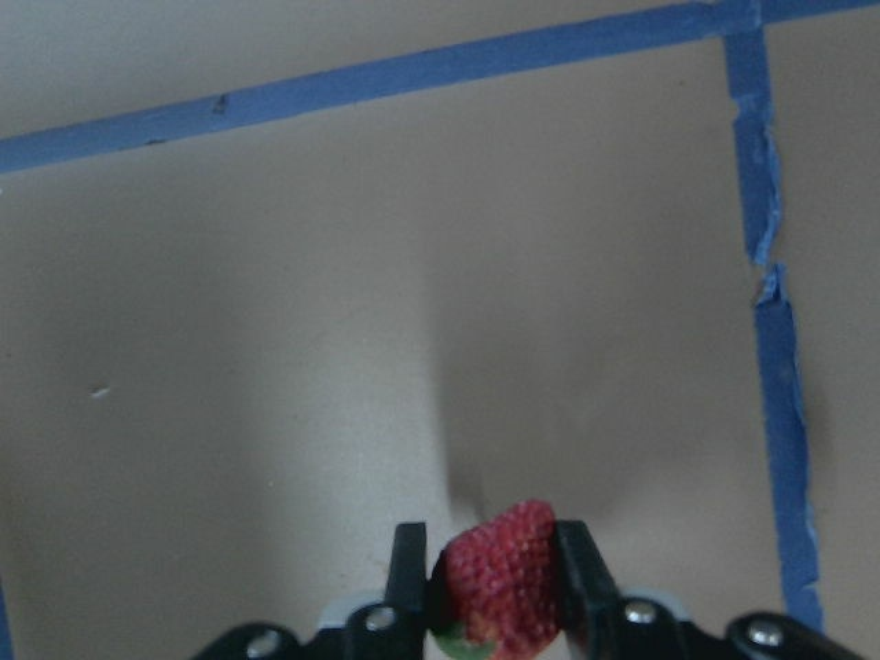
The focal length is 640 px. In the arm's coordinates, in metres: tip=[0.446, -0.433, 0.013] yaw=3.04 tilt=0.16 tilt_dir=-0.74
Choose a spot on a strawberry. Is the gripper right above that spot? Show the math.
Strawberry: at (502, 580)
Spot straight below the gripper: (490, 562)
Gap right in the image ≈ 0.004 m
Gap up in the image ≈ 0.006 m (measured parallel to the ground, though from here the point appears below the landing spot)
Image right, in the arm's axes = (cos(yaw), sin(yaw)) = (cos(3.04), sin(3.04)) = (-0.995, 0.101)
Image up, in the arm's axes = (-sin(yaw), cos(yaw)) = (-0.101, -0.995)
Move = gap right · image right + gap up · image up = 0.004 · (-0.995, 0.101) + 0.006 · (-0.101, -0.995) = (-0.005, -0.006) m
Target = tip + move = (0.446, -0.433) + (-0.005, -0.006) = (0.441, -0.439) m
Length of the move = √((-0.005)² + (-0.006)²) = 0.008 m
Lined up (within 0.02 m)? 0.008 < 0.02, so yes
